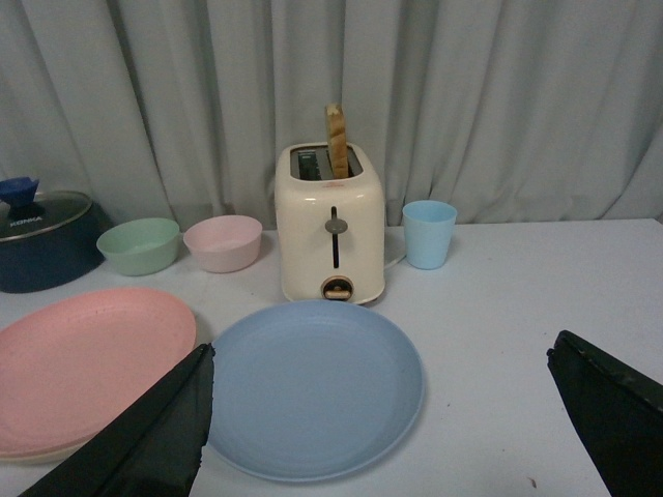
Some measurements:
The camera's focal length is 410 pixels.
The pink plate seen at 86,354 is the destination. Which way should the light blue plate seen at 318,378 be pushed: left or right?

left

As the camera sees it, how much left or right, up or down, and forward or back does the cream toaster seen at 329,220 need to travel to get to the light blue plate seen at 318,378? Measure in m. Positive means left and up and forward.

0.012, -0.169, -0.025

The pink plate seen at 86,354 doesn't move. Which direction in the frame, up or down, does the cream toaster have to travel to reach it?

down

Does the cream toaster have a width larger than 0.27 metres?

No.

